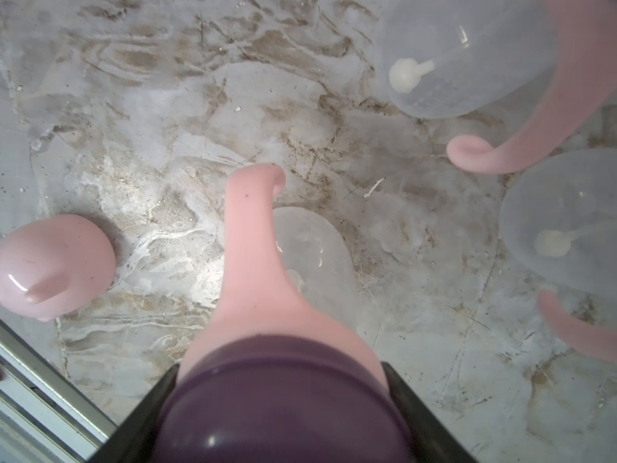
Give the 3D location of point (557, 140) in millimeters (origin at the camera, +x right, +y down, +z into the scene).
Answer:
(82, -28, 96)

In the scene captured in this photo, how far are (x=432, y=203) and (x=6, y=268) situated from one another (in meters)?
0.288

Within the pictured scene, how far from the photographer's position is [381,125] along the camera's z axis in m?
0.188

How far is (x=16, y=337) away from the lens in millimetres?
204

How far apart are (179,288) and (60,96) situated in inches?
6.10

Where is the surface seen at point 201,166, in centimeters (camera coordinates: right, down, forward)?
(-8.0, -4.5, 18.3)

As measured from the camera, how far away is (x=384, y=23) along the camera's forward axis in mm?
173

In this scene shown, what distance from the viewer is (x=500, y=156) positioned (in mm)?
107

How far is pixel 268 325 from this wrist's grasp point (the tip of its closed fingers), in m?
0.040

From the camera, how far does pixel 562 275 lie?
0.226m

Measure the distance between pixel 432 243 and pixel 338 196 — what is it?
0.265 feet

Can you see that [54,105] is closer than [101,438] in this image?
Yes

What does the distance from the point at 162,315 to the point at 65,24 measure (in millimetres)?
206

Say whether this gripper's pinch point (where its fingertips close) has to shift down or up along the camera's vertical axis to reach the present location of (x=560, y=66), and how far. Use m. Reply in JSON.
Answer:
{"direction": "up", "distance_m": 0.094}

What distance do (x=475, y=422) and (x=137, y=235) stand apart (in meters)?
0.333

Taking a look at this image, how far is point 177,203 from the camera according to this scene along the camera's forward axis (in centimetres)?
18.8

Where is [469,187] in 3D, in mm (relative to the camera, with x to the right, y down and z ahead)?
(116, -30, 203)

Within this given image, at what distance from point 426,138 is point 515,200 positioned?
79 mm

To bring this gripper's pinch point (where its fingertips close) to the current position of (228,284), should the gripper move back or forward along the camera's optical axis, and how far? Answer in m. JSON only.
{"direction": "back", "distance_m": 0.023}

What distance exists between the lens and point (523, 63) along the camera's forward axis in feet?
0.614

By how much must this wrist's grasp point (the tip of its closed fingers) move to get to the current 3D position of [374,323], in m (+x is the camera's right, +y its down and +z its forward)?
(0.063, 0.021, 0.129)

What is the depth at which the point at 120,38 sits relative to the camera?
0.160 meters

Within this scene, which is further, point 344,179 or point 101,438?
point 101,438

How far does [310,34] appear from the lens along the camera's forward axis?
17.1 centimetres

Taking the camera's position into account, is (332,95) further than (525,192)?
No
